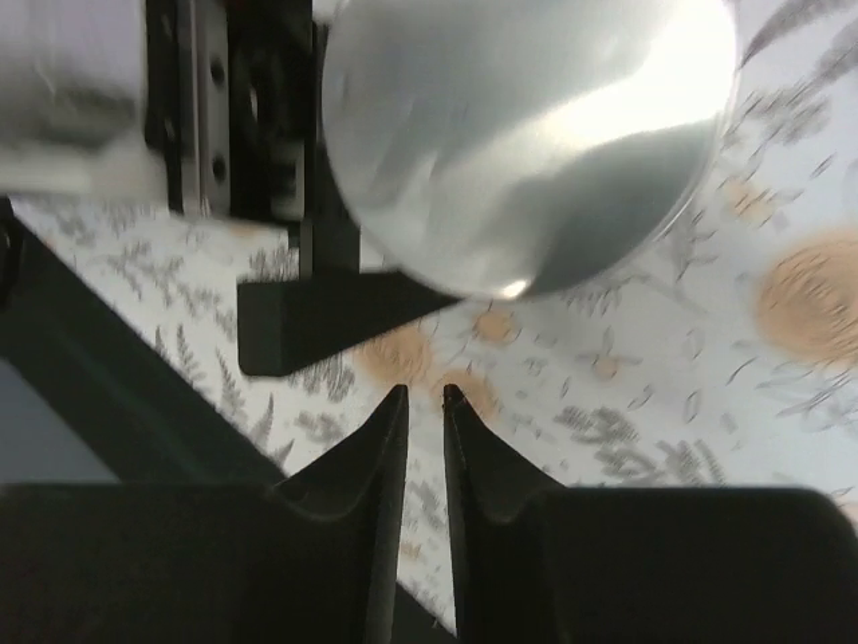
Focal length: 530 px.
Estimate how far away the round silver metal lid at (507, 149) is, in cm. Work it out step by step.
Actual size ≈ 8.1 cm
Endpoints: (329, 149), (715, 149)
Size in pixels = 715 − 329 = 386 px
Distance from the camera = focal length × actual size / size in pixels = 530 × 8.1 / 386 = 11.1 cm
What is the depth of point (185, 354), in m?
0.31
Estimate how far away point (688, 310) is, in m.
0.19
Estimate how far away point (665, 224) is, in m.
0.10
